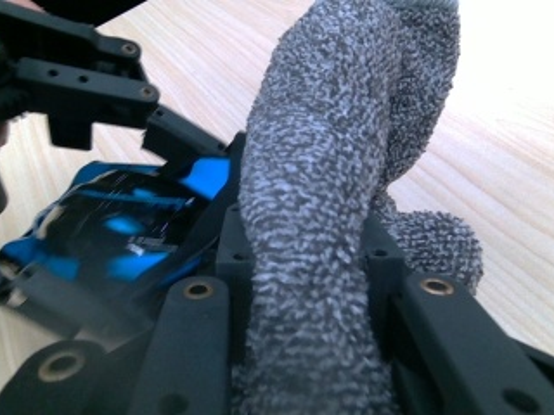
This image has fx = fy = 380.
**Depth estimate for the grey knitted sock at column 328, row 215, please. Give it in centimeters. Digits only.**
7.4

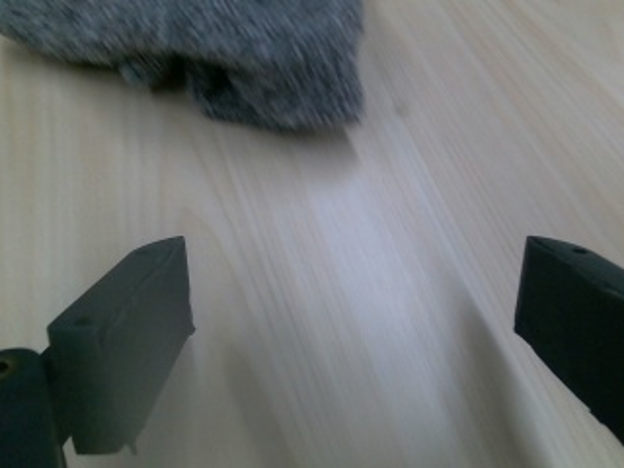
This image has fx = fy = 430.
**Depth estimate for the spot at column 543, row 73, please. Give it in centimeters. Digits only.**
15.8

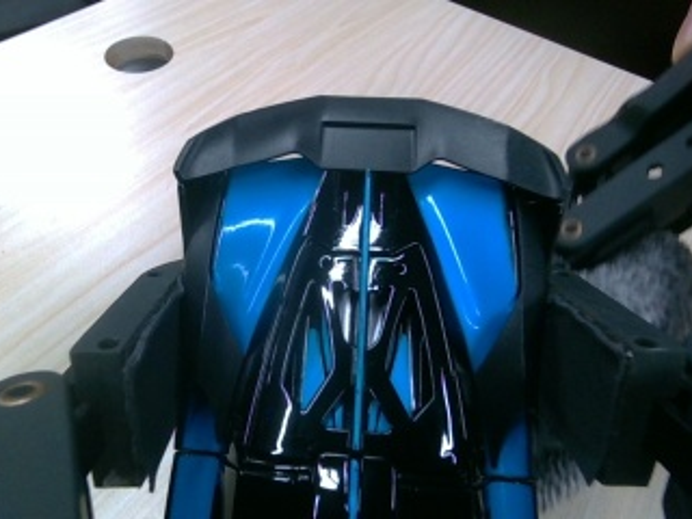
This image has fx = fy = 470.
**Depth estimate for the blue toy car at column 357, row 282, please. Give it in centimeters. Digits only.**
8.0

